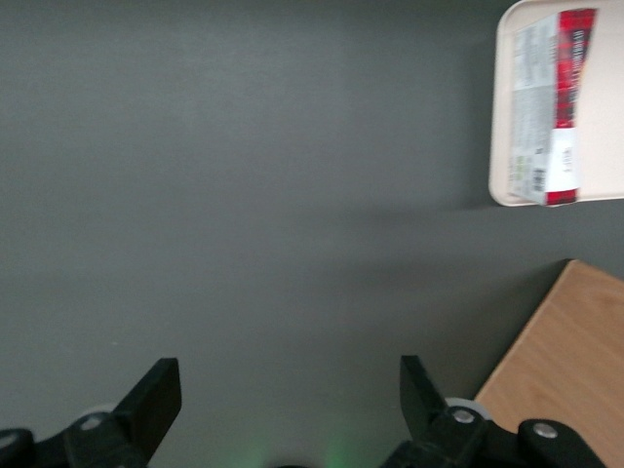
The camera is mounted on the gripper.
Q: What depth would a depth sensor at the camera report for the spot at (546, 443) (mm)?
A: 90 mm
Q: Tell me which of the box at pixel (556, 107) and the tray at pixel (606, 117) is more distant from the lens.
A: the tray
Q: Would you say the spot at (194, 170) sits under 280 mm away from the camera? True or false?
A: false
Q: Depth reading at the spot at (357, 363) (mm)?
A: 637 mm
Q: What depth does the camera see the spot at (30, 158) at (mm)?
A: 541 mm
